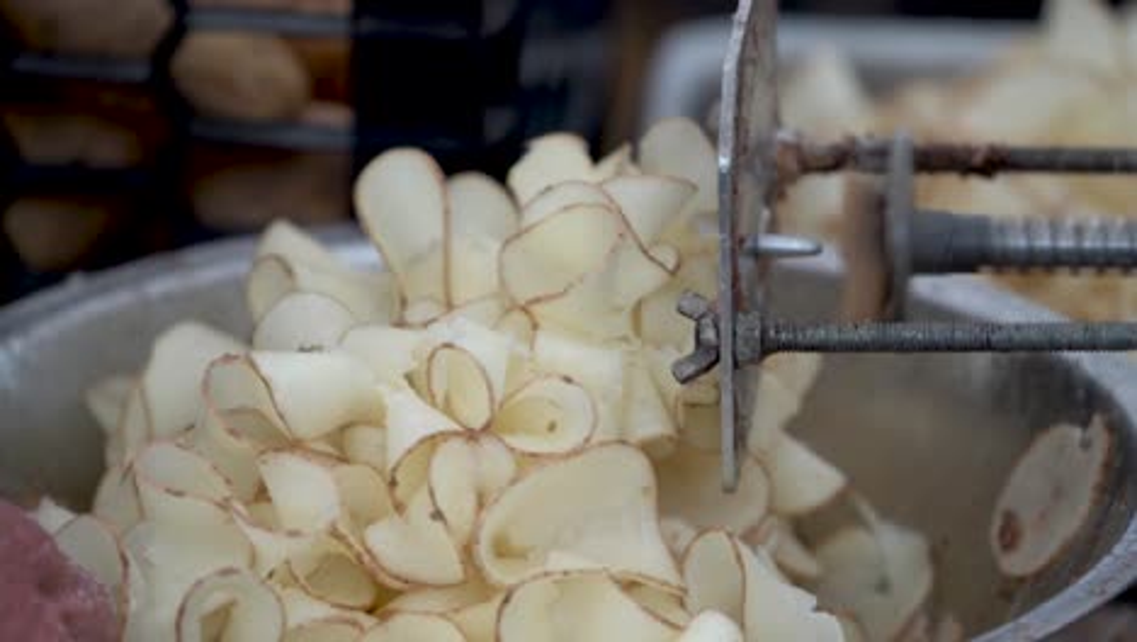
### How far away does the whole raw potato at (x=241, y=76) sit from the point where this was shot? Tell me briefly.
1.58 m, roughly.

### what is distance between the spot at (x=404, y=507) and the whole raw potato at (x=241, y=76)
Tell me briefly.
Somewhere around 0.44 m.

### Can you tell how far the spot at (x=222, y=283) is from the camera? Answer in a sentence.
The camera is 1.43 m from the spot at (x=222, y=283).

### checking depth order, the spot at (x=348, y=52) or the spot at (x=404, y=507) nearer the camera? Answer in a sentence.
It's the spot at (x=404, y=507).

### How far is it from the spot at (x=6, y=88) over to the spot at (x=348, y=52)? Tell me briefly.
Estimated: 0.19 m.

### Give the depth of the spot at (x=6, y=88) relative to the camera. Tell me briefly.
Close to 1.57 m.

